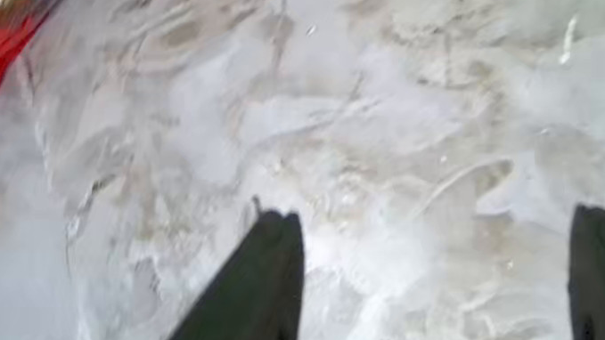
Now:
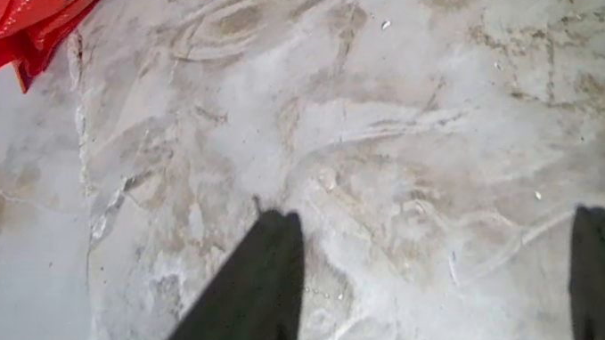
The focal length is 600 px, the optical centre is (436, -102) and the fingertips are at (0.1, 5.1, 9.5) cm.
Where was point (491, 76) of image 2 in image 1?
[401, 68]
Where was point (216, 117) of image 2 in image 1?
[169, 121]
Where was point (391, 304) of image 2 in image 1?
[334, 255]
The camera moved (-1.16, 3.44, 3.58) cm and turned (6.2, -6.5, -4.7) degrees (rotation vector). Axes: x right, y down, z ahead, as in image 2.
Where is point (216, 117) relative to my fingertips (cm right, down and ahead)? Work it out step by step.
In image 1: (169, 121)
Lens distortion: small, but non-square pixels can throw off triangulation
Depth by eye ≈ 24.4 cm
Right of the camera ≈ -9.0 cm
Down from the camera ≈ 8.3 cm
Offset = (right, down, depth) − fingertips = (-9.0, 8.3, 24.4) − (0.1, 5.1, 9.5) = (-9.1, 3.2, 14.9) cm
If I closed now, would that point be between the fingertips? no
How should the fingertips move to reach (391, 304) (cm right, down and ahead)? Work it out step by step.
In image 1: (334, 255)
Lens distortion: small, but non-square pixels can throw off triangulation
Depth by eye ≈ 19.0 cm
Right of the camera ≈ -1.4 cm
Down from the camera ≈ 12.0 cm
Offset = (right, down, depth) − fingertips = (-1.4, 12.0, 19.0) − (0.1, 5.1, 9.5) = (-1.5, 6.9, 9.5) cm
If I closed now, would that point be between the fingertips? no
